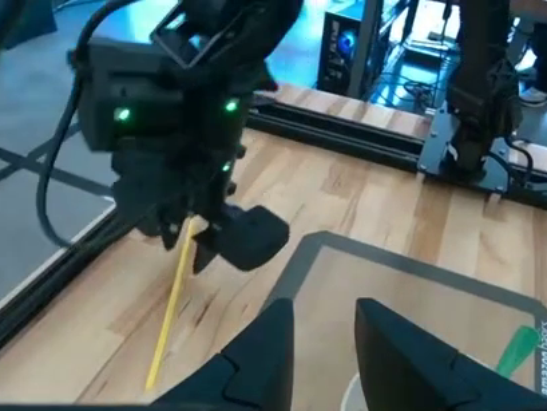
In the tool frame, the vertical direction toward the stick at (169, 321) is down.
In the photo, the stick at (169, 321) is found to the left of the gripper.
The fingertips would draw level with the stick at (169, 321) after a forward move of 0.29 metres.
